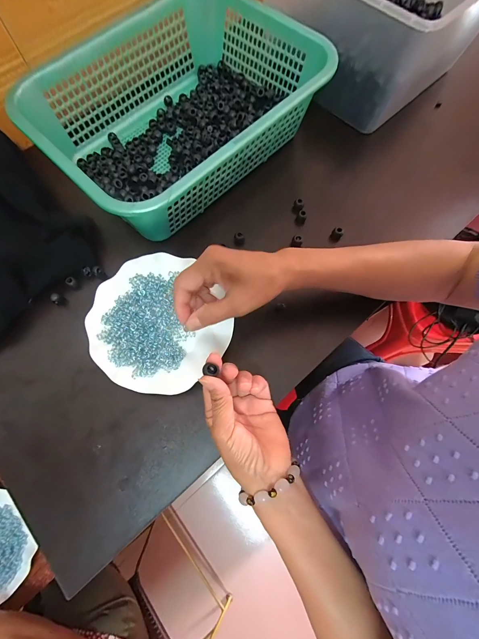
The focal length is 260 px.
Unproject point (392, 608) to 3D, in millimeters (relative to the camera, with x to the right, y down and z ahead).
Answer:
(97, 186, 154)

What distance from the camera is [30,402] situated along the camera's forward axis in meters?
0.306

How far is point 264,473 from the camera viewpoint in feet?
0.749

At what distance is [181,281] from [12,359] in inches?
10.31

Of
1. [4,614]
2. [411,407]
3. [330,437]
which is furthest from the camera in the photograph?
[4,614]

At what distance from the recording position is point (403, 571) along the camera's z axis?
15.2 cm

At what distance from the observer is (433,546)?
0.489ft

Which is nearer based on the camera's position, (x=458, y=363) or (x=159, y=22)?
(x=458, y=363)

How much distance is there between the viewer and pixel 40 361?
0.325m

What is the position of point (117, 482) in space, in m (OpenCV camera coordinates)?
(-0.145, 0.196, 0.279)

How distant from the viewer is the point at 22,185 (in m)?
0.347

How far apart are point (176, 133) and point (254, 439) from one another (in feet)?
1.627

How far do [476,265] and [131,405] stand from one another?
1.403 ft

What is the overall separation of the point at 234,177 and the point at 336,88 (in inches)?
8.84

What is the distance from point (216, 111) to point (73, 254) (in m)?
0.333

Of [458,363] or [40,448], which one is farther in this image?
[40,448]

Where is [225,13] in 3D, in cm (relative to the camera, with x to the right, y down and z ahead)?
(-2.6, -47.3, 46.3)

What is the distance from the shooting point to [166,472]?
285 millimetres

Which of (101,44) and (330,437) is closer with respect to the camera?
(330,437)

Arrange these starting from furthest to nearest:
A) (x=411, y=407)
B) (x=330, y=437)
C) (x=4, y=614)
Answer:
(x=4, y=614), (x=330, y=437), (x=411, y=407)

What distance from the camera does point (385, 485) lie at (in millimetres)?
189

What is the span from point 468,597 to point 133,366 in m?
0.322

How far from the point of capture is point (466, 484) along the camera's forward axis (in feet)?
0.527
